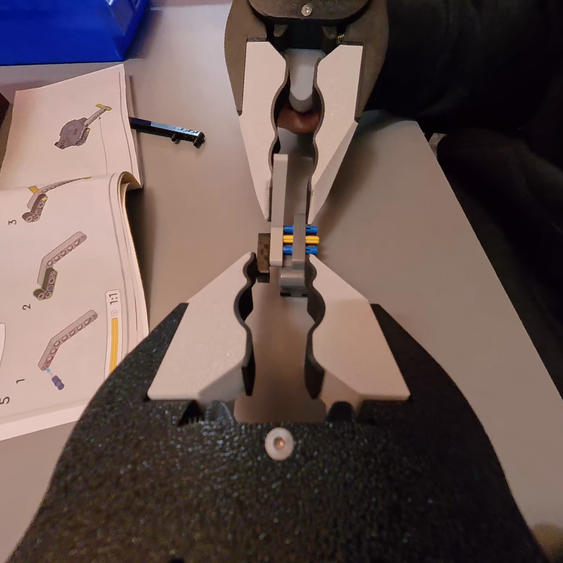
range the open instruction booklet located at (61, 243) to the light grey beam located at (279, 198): 16.0 centimetres
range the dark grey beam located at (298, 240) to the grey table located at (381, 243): 8.4 centimetres
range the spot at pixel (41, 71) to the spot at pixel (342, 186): 41.1 centimetres
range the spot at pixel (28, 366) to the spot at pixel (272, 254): 17.8 centimetres
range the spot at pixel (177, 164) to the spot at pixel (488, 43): 29.8 centimetres
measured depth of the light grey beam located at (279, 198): 14.2 centimetres
